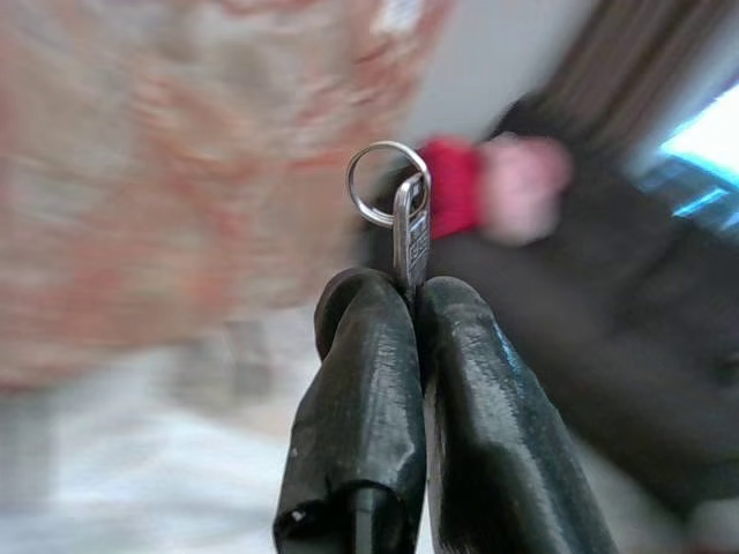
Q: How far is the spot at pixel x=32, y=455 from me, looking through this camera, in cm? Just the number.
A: 80.0
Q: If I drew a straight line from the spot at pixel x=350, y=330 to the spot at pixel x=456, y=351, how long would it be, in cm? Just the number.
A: 1.6
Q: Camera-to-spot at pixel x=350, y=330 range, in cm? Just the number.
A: 7.0
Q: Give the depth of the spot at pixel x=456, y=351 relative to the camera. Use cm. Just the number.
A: 6.8
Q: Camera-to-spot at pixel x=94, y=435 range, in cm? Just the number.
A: 85.2
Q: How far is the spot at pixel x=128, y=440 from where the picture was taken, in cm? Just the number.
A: 87.2
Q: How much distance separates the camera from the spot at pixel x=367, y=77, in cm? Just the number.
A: 90.8
